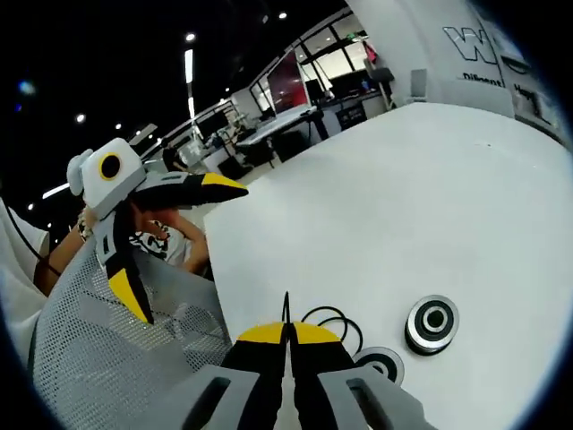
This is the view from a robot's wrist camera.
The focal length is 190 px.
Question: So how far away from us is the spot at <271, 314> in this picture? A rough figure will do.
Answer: 18 centimetres

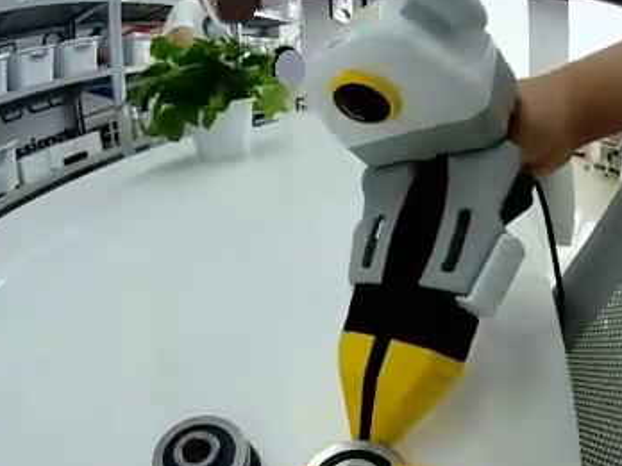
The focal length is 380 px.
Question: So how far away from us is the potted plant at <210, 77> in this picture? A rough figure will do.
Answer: 73 centimetres

